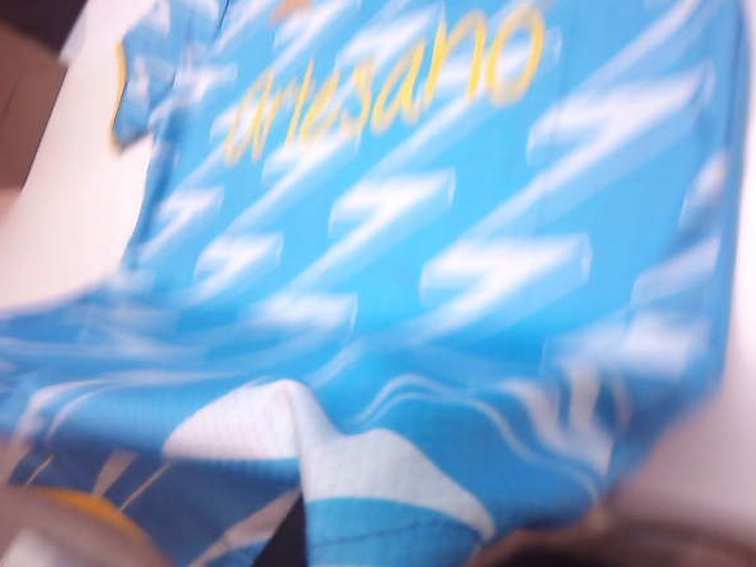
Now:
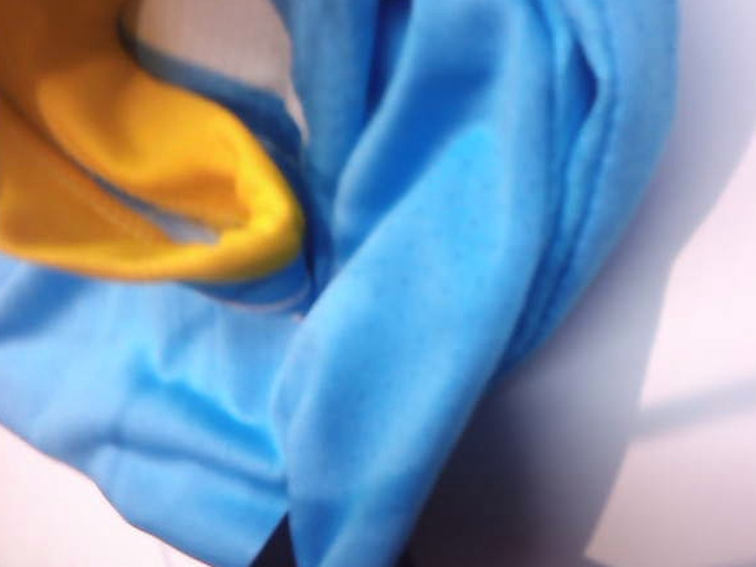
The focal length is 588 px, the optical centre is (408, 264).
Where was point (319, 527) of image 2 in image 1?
on the gripper
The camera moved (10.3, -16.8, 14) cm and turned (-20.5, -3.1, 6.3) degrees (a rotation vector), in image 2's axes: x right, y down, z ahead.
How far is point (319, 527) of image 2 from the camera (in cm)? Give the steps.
In image 1: it moves with the camera, so can't triangulate
Depth ≈ 8.3 cm
